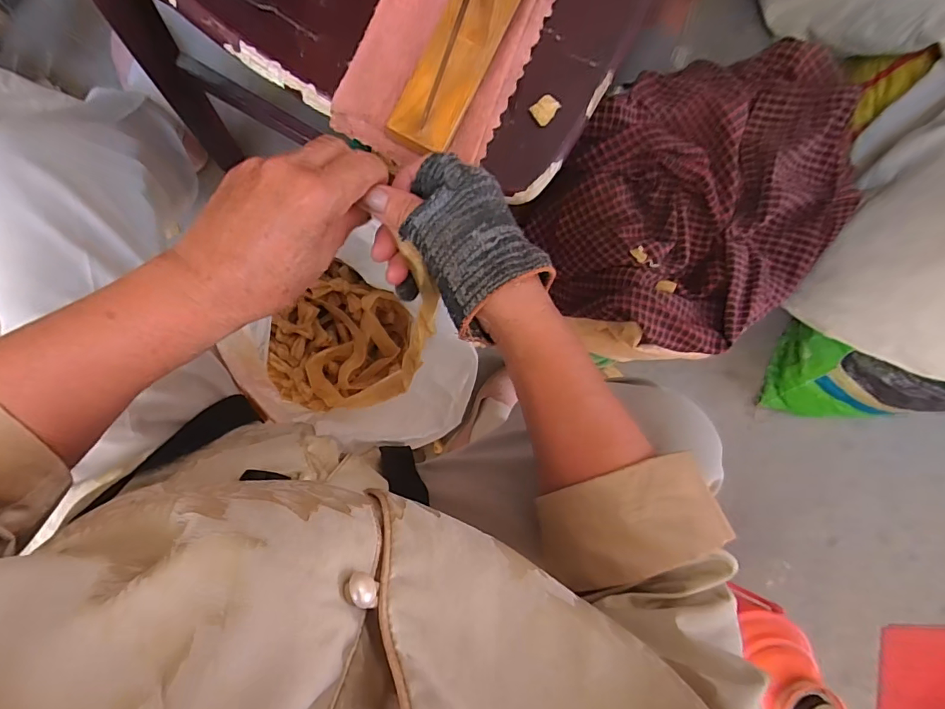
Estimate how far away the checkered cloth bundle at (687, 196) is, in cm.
57.3
